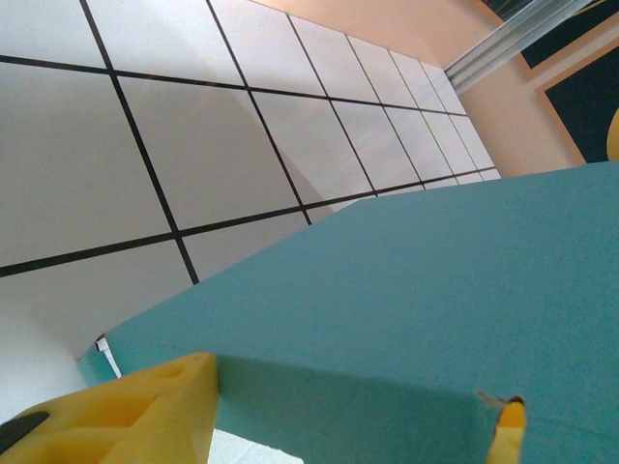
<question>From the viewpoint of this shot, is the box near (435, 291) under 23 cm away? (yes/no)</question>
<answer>Yes</answer>
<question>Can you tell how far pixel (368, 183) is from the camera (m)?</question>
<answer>I'd estimate 0.34 m.</answer>
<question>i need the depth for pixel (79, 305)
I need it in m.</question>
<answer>It's 0.16 m away.</answer>
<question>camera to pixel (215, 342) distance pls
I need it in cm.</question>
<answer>Roughly 10 cm.</answer>
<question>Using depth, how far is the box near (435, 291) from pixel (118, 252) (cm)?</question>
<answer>My estimate is 14 cm.</answer>
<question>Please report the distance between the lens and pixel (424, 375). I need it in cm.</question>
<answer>7 cm from the camera.</answer>
